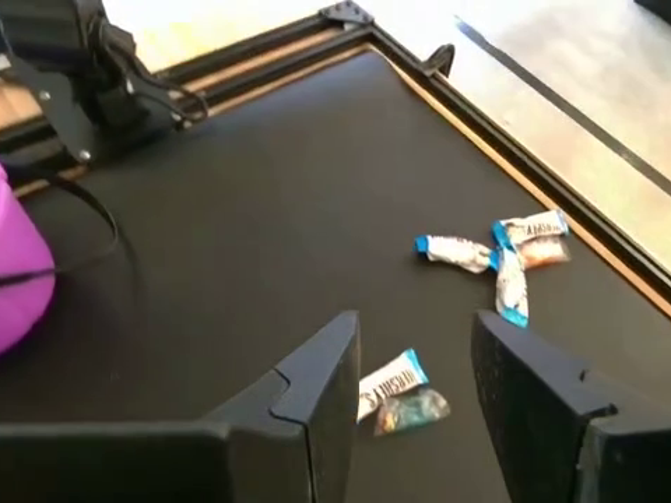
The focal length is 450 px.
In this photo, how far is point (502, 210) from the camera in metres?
0.53

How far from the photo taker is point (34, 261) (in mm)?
391

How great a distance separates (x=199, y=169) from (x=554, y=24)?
2.41 meters

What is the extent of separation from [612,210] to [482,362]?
73.83 inches

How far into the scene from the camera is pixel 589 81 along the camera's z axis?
2.03 m

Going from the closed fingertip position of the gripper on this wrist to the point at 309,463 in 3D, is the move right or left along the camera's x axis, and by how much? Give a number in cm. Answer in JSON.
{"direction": "left", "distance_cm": 2.4}

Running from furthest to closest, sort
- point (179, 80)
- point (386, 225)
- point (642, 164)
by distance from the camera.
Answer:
point (642, 164) → point (179, 80) → point (386, 225)

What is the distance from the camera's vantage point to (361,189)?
1.742 ft

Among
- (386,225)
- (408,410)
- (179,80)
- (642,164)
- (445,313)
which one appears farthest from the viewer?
(642,164)

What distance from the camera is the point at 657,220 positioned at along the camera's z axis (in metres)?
1.62

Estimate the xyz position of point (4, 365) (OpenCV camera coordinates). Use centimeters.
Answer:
(-28.3, 9.8, 41.5)

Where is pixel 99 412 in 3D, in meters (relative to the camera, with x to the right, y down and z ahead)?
(-0.197, 0.136, 0.398)

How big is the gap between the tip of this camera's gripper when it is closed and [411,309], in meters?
0.36

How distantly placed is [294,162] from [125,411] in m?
0.31

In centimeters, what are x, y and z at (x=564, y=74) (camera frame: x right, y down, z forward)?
(108.5, -84.1, 203.9)

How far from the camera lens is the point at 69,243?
47.6cm

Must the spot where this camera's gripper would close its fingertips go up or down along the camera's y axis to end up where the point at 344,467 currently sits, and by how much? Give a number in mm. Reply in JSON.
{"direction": "down", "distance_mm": 22}

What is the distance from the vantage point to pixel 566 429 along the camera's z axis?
2.36 inches

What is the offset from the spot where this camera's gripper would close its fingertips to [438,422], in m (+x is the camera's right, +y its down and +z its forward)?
(0.072, 0.136, 0.294)

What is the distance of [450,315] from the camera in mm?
456

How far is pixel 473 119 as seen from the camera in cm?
58.7

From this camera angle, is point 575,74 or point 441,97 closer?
point 441,97

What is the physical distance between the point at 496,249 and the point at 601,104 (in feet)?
6.29

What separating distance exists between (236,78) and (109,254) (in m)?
0.28

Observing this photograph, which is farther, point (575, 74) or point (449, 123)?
point (575, 74)

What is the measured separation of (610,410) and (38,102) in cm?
64.4

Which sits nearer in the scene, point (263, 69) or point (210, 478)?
point (210, 478)
